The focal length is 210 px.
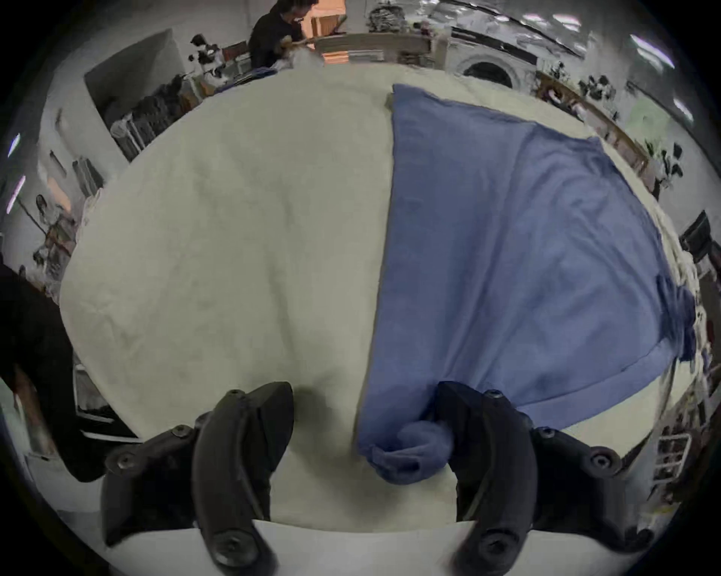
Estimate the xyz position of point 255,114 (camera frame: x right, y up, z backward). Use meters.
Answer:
(-0.186, 0.308, -0.265)

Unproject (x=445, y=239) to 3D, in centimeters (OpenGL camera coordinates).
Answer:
(7.8, 4.5, -18.4)

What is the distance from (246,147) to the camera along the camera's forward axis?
216 mm

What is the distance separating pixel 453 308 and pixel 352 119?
0.872 feet

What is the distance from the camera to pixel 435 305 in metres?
0.181

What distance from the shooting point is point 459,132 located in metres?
0.210

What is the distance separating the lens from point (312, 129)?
22.2cm

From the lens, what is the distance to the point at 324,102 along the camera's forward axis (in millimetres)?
261

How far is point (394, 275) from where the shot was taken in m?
0.185

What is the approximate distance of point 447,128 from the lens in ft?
0.700

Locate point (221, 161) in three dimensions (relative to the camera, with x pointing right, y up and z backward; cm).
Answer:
(-18.3, 16.9, -21.0)

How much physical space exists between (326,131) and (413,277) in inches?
8.37

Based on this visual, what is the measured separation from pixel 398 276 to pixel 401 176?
10.3cm

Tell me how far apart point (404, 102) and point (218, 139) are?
297 mm

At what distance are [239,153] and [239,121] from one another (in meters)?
0.144

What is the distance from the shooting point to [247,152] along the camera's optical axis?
0.694ft

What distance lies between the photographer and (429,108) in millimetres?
229
